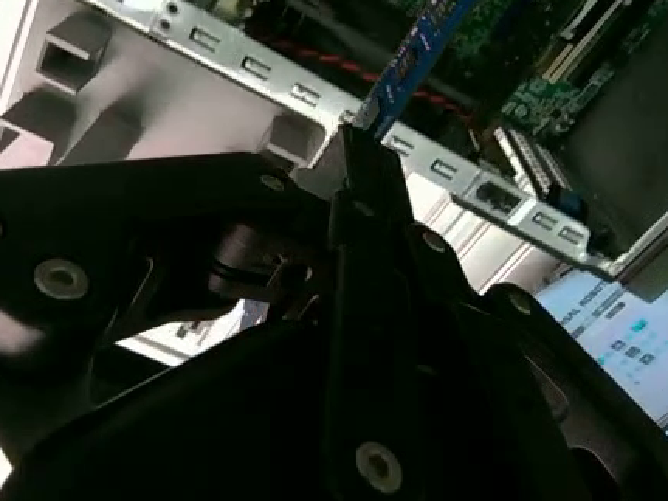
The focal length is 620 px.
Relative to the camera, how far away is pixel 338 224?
0.12m

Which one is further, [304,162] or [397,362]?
[304,162]

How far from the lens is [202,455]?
2.63 inches

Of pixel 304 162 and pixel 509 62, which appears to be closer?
pixel 509 62

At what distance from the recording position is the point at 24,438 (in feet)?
0.23

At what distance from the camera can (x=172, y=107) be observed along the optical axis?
16.40 inches

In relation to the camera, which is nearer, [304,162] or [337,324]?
[337,324]

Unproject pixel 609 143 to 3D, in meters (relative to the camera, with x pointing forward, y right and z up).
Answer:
(0.374, 0.168, 0.065)

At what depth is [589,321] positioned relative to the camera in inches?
19.31

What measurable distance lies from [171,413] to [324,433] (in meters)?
0.02

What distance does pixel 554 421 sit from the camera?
8.8 centimetres

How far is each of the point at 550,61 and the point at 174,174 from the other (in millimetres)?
332

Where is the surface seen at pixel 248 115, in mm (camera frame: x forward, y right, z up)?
(420, -59, 94)

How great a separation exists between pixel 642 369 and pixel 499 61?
32.4 centimetres

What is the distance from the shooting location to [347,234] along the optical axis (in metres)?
0.11

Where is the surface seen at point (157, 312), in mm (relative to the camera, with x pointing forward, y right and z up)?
(104, -30, -10)

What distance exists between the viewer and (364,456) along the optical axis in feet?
0.22

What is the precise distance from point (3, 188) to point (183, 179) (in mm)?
29

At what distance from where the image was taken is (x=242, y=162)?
116 millimetres

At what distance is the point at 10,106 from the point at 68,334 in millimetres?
412

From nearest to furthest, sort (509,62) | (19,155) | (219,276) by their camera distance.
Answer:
(219,276) < (509,62) < (19,155)

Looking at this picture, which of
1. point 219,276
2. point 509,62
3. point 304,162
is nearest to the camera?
point 219,276

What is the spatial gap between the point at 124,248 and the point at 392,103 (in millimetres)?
102
